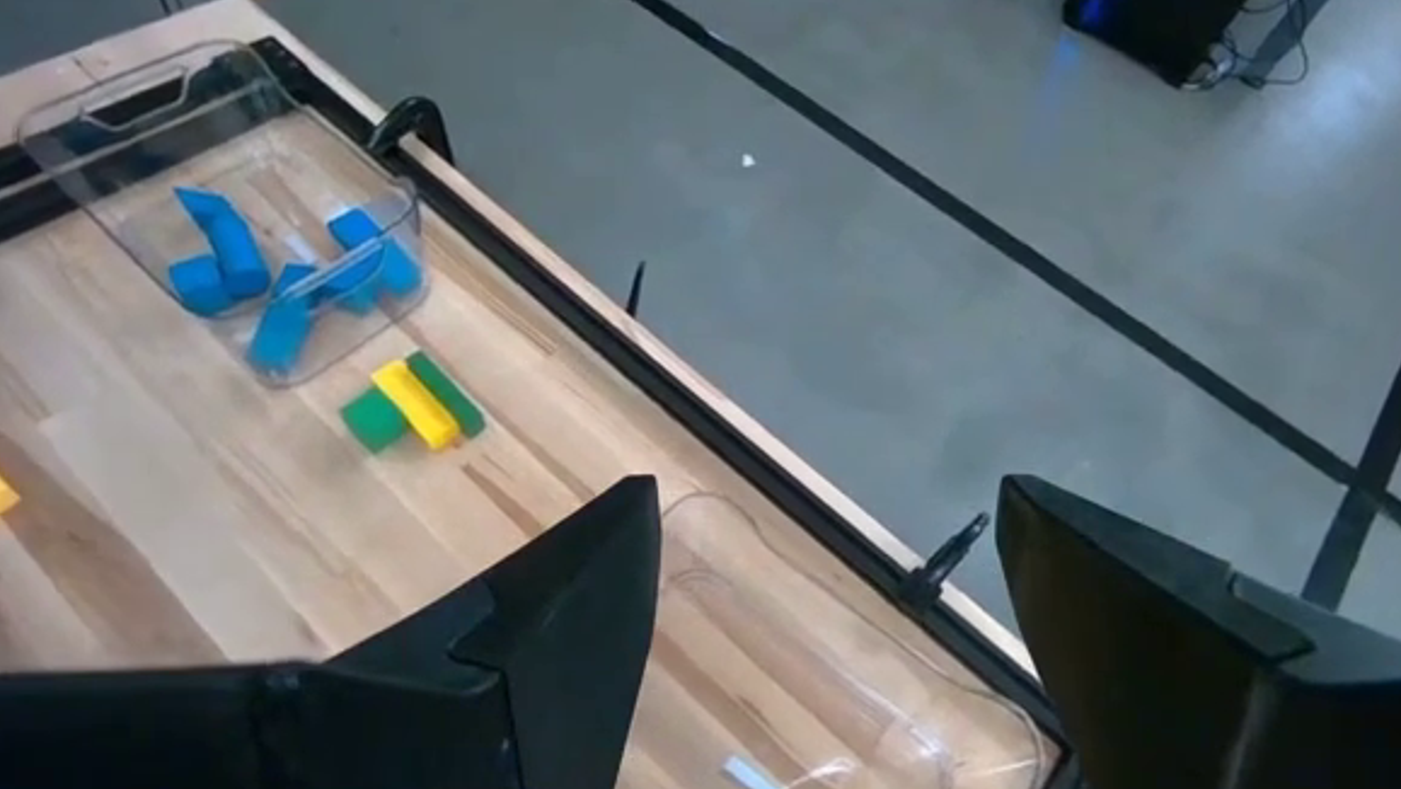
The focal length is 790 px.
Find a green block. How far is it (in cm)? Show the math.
Pixel: (441, 386)
Edge pixels: (415, 354), (479, 431)
Size in pixels = √((479 − 415)² + (431 − 354)²) = 100 px
Actual size ≈ 7.8 cm
Depth = focal length × actual size ÷ size in pixels = 790 × 7.8 ÷ 100 = 61.6 cm
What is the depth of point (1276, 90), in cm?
262.4
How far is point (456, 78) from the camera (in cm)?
209.8
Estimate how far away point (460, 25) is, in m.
2.215
